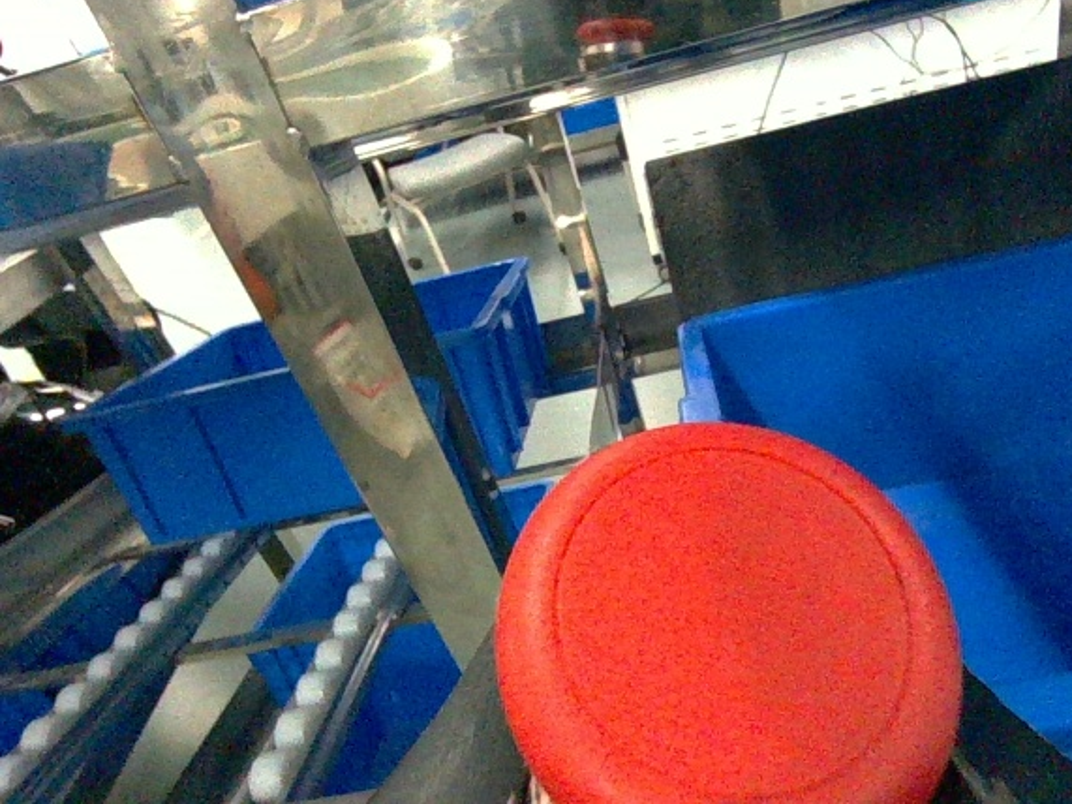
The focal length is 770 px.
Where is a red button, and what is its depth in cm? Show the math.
Location: (727, 626)
Edges: (500, 614), (950, 614)
Span in pixels = 950 - 500 = 450 px
True span ~ 3.8 cm
Distance = focal length * true span / span in pixels = 770 * 3.8 / 450 = 6.5 cm
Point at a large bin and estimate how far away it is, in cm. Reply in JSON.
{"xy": [1041, 508], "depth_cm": 52.3}
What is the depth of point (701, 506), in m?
0.068
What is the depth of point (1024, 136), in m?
0.481
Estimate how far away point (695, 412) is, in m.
0.405
